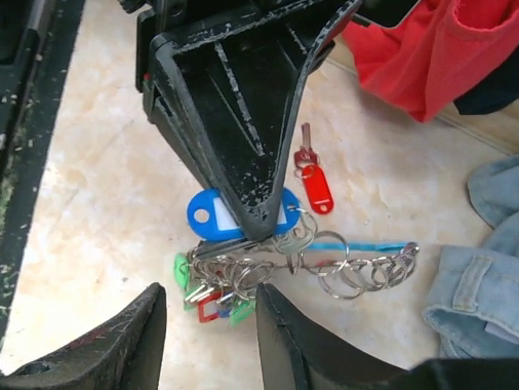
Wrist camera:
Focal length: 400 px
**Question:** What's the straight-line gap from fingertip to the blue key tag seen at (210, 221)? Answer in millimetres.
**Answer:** The gap is 29 mm.

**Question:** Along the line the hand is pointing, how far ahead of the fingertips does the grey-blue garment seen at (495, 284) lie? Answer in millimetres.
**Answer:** Something like 74 mm.

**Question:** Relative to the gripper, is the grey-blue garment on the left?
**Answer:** Nope.

